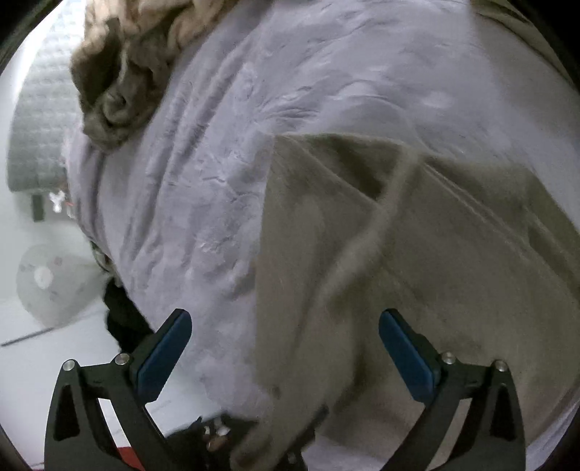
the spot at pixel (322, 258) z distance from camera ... 166 mm.
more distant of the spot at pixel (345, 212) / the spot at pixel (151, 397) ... The spot at pixel (345, 212).
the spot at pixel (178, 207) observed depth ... 264 mm.
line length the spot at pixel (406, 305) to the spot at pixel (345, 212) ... 81 mm.
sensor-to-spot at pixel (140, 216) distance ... 332 mm.
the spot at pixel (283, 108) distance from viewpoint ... 164 mm.
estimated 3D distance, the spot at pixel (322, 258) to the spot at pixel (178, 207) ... 202 mm.
